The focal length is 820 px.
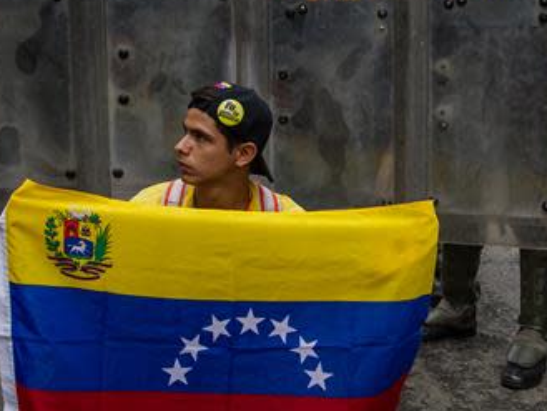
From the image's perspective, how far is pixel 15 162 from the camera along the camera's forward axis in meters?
4.00

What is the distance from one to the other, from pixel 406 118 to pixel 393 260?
134cm

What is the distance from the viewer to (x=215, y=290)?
262cm

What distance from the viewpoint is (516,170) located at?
143 inches

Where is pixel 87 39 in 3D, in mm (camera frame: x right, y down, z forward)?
(-852, -772, 3873)

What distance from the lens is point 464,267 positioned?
4.42m

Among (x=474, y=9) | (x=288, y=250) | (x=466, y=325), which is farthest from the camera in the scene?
(x=466, y=325)

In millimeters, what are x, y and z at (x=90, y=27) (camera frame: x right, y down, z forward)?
(-836, -824, 3860)

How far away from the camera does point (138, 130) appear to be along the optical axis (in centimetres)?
395

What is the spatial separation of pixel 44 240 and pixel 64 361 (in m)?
0.37

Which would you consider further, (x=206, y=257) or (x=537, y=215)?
(x=537, y=215)

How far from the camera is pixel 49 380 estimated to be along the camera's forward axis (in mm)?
2650

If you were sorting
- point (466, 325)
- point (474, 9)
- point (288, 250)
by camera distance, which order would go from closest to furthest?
1. point (288, 250)
2. point (474, 9)
3. point (466, 325)

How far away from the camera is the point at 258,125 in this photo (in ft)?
9.67

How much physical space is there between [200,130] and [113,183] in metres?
1.23

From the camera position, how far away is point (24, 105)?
3951 millimetres

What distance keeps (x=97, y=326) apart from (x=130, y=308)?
12 centimetres

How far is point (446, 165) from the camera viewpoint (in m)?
3.78

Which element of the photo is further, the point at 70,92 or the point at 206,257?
the point at 70,92

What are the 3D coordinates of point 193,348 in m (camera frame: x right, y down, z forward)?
(-0.24, 0.44, 2.66)

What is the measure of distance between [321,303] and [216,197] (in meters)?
0.58

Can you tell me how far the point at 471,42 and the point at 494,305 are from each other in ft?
6.81

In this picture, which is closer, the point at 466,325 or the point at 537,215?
the point at 537,215
